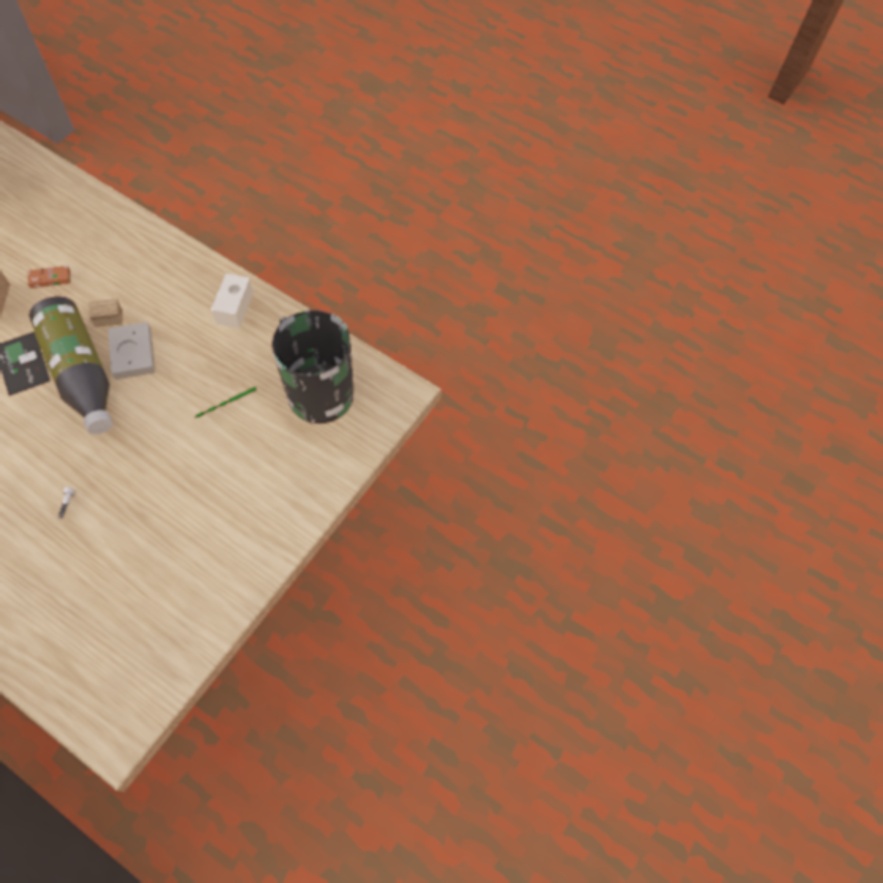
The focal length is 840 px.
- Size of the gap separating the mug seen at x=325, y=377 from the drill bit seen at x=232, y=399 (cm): 3.8
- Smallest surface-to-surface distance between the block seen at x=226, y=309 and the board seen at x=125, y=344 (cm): 8.5
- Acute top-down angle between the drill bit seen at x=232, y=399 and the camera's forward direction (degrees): 55
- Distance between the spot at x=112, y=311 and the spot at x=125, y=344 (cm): 4.9
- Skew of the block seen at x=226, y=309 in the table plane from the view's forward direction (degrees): 8
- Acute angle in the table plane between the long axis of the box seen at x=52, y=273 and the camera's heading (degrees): 75
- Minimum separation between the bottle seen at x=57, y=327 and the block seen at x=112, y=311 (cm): 0.8
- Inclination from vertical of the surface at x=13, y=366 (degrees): 90
